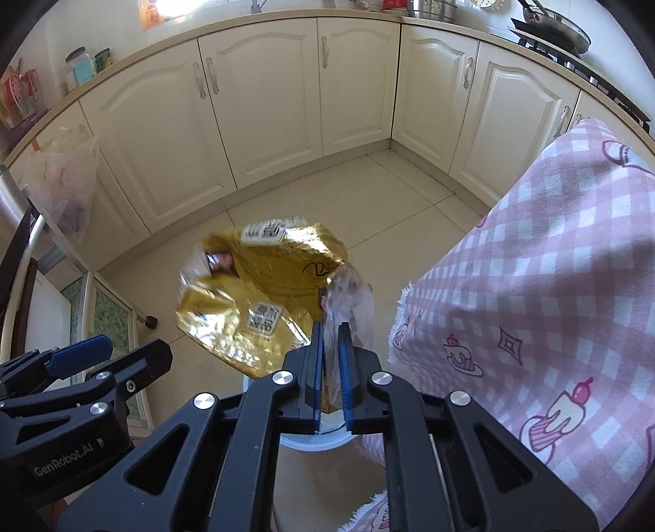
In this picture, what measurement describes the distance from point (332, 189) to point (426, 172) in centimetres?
51.0

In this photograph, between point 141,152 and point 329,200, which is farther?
point 329,200

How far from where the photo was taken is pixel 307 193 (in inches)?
42.66

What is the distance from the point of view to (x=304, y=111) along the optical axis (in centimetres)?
88.4

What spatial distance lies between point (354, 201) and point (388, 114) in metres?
0.538

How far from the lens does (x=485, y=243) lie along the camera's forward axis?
0.160 m

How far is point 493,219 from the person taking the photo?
15.5 cm

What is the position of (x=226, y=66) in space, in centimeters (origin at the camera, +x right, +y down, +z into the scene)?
(-32.7, -65.2, 58.4)

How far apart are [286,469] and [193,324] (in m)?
0.623

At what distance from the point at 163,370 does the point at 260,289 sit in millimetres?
75

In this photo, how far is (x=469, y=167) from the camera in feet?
2.975

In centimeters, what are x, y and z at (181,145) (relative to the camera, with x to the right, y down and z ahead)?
(-51.5, -42.8, 71.5)

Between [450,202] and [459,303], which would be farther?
[450,202]

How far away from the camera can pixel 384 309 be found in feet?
2.522

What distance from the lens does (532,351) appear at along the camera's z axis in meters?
0.112

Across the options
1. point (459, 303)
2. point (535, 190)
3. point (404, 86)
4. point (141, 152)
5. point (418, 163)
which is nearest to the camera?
point (535, 190)

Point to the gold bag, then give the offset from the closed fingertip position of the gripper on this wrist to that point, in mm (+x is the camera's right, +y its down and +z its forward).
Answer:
(261, 302), offset (-40, -15, 16)

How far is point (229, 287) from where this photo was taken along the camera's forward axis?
0.151 m
